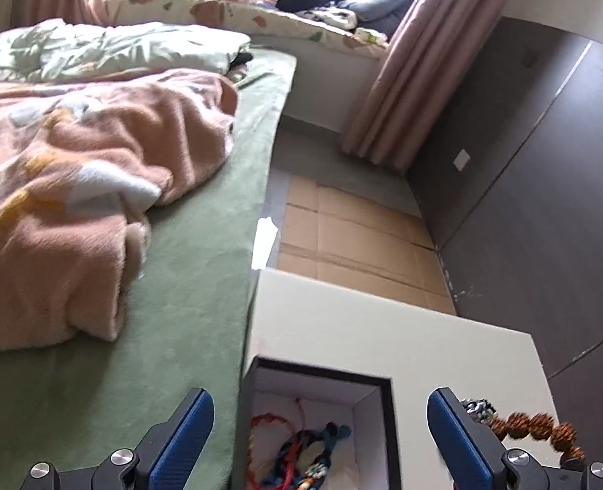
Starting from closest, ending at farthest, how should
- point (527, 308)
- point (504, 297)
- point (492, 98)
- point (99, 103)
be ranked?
point (99, 103) → point (527, 308) → point (504, 297) → point (492, 98)

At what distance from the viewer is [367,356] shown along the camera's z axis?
291 millimetres

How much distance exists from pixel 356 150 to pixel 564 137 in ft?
3.461

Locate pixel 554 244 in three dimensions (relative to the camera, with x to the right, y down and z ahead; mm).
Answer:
(728, -40, 718)

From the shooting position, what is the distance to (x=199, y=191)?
390 mm

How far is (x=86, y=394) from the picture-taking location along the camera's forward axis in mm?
180

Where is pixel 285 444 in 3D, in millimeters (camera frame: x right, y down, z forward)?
(-13, 139, 193)

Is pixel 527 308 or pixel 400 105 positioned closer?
pixel 527 308

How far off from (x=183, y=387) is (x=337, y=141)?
1.690 metres

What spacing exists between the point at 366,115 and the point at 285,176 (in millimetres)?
528

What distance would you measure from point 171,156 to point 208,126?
0.271 feet

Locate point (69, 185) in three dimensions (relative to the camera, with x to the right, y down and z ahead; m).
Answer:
(-0.185, -0.057, 0.205)

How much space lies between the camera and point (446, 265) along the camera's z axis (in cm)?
122.6

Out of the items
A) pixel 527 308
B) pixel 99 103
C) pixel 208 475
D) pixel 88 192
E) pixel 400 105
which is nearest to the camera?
pixel 208 475

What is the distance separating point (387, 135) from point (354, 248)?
746 millimetres

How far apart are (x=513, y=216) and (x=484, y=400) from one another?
85.7 centimetres

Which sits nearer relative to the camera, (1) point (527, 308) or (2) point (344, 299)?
(2) point (344, 299)

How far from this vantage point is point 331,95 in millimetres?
1569

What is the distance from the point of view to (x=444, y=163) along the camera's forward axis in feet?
4.685

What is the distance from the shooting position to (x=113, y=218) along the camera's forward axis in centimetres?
23.2

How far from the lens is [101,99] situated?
332 mm

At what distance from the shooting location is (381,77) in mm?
1331
